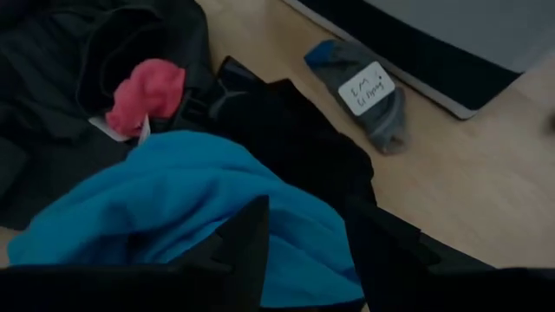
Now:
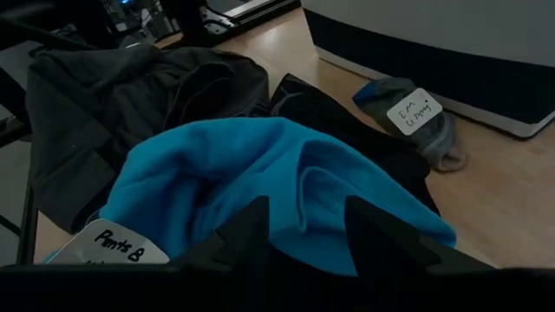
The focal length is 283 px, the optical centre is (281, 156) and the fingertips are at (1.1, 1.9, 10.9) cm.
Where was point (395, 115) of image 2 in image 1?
[346, 93]
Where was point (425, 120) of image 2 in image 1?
[376, 101]
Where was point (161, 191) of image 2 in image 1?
[89, 260]
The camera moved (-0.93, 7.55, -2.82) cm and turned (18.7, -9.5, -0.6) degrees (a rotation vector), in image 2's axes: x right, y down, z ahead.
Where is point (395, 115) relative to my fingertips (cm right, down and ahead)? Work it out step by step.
In image 1: (346, 93)
Lens distortion: small
Without the rotation = (346, 93) rotated by (-18.7, 9.5, 0.6) degrees = (397, 187)
Parallax in y = 187 - 115 = 72 px
Pixels from centre = 187 - 156 = 31 px
Depth = (focal length * move down - pixels from centre * move ahead) / parallax = (283 * 7.55 - 31 * (-2.82)) / 72 = (2136.65 - (-87.42)) / 72 = 2224.07 / 72 = 30.9 cm
Right of the camera = (x - centre x) * depth / focal length = (395 - 281) * 30.9 / 283 = 12.4 cm
Down from the camera = (y - centre y) * depth / focal length = (115 - 156) * 30.9 / 283 = -4.5 cm
Offset = (right, down, depth) - fingertips = (12.4, -4.5, 30.9) - (1.1, 1.9, 10.9) = (11.3, -6.4, 20.0) cm
Between the fingers? no
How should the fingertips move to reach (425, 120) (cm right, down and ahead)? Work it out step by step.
In image 1: (376, 101)
Lens distortion: small
Without the rotation = (376, 101) rotated by (-18.7, 9.5, 0.6) degrees = (431, 195)
Parallax in y = 195 - 120 = 75 px
Pixels from centre = 195 - 156 = 39 px
Depth = (focal length * move down - pixels from centre * move ahead) / parallax = (283 * 7.55 - 39 * (-2.82)) / 75 = (2136.65 - (-109.98)) / 75 = 2246.63 / 75 = 30.0 cm
Right of the camera = (x - centre x) * depth / focal length = (425 - 281) * 30.0 / 283 = 15.3 cm
Down from the camera = (y - centre y) * depth / focal length = (120 - 156) * 30.0 / 283 = -3.8 cm
Offset = (right, down, depth) - fingertips = (15.3, -3.8, 30.0) - (1.1, 1.9, 10.9) = (14.2, -5.7, 19.1) cm
Between the fingers? no
